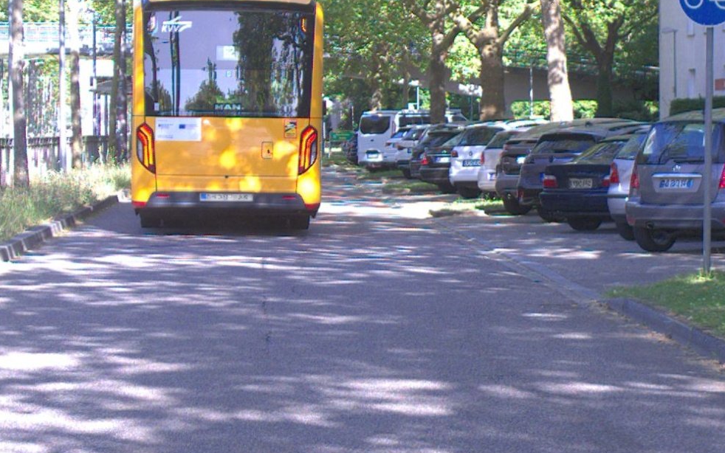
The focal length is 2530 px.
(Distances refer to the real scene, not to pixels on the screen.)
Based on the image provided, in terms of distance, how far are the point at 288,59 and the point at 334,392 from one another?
19.4m

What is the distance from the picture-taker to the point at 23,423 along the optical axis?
1211 cm

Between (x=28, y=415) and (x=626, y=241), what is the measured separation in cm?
1748

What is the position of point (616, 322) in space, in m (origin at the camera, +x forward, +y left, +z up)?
(18.53, -1.85, -0.69)

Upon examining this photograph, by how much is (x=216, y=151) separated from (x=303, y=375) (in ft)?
60.1

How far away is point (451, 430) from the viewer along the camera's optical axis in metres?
12.3

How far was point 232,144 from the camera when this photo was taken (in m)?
32.9

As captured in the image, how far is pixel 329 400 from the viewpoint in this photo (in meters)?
13.6

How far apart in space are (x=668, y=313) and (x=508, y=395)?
504cm

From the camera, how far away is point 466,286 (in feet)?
73.1

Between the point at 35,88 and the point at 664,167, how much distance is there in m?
15.0

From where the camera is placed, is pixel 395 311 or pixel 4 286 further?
pixel 4 286

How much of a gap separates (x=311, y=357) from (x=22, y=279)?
7362mm

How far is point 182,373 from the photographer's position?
1479 cm

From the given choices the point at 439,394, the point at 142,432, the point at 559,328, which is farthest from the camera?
the point at 559,328

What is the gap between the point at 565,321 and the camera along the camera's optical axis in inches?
731

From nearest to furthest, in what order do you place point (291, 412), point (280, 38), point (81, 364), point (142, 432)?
point (142, 432) < point (291, 412) < point (81, 364) < point (280, 38)

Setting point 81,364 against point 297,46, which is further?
point 297,46

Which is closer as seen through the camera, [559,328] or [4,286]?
[559,328]

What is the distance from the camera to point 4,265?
80.3 ft

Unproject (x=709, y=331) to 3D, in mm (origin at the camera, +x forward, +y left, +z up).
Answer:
(16905, -2298, -692)

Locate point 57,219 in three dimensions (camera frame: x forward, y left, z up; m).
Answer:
(32.62, 3.94, 0.09)

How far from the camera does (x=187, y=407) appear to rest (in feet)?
42.9
